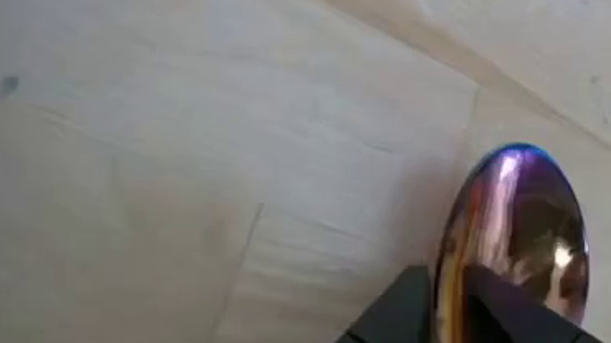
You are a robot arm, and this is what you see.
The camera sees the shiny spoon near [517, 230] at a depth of 0.11 m.
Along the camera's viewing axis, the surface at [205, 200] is 0.11 m out.
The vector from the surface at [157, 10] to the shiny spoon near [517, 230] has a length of 0.09 m.
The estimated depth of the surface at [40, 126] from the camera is 0.11 m.
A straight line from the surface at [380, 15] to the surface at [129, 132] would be 0.06 m long.
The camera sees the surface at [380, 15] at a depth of 0.12 m.
